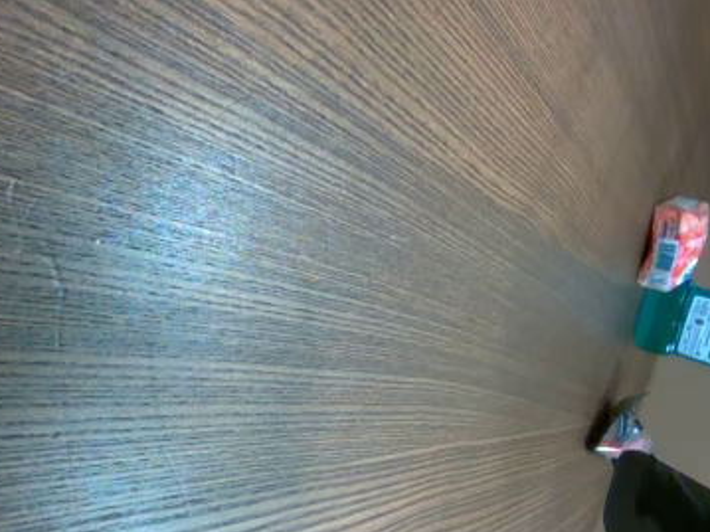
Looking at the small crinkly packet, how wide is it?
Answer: 4.1 centimeters
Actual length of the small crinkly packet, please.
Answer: 7.5 centimeters
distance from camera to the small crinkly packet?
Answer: 50.2 centimeters
